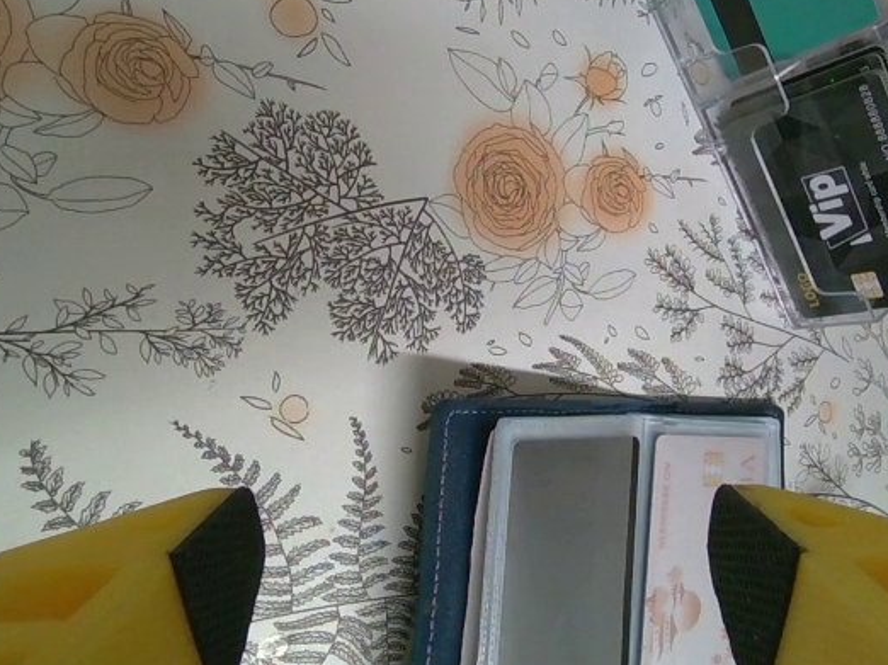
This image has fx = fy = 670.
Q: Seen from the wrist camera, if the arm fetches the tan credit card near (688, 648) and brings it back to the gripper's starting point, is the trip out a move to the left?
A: No.
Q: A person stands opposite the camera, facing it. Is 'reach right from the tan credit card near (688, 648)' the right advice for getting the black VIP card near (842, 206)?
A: No.
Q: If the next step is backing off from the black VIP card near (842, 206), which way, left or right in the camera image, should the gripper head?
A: Left.
